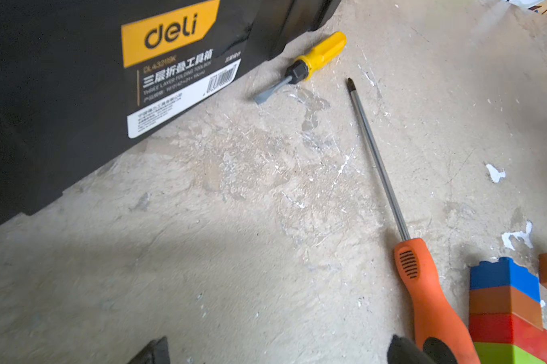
Suppose a sheet of paper hides the photo's left half. Would most of the orange-handled screwdriver seen at (442,337) be hidden?
(A) yes (B) no
(B) no
If the yellow-handled screwdriver seen at (311,62) were shoved sideways into the orange-handled screwdriver seen at (442,337), which side of the yellow-handled screwdriver seen at (311,62) would take the hit, left or right, as the camera sees it?
(A) right (B) left
(A) right
If fog creeps into the image from the top edge, which of the orange-handled screwdriver seen at (442,337) or the yellow-handled screwdriver seen at (311,62) is swallowed first?
(A) the orange-handled screwdriver (B) the yellow-handled screwdriver
(B) the yellow-handled screwdriver
Treating the image as a 2D array with row 0 at the bottom, is the yellow-handled screwdriver seen at (311,62) in a higher-numbered row than the orange-handled screwdriver seen at (442,337)?
(A) no (B) yes
(B) yes
